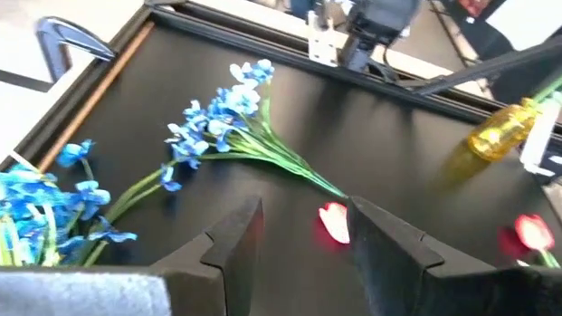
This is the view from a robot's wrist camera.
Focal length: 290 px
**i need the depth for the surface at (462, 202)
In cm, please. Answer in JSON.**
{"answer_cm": 44.0}

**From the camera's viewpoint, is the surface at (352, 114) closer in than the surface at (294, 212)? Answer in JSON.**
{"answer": false}

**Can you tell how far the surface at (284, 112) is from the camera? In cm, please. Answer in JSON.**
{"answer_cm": 44.9}

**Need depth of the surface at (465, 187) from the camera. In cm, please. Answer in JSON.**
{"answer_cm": 46.3}

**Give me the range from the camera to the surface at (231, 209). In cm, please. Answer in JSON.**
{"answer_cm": 32.6}

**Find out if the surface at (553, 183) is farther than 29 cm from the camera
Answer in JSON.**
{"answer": true}

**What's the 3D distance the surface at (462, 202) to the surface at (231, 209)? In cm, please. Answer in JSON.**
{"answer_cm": 35.0}

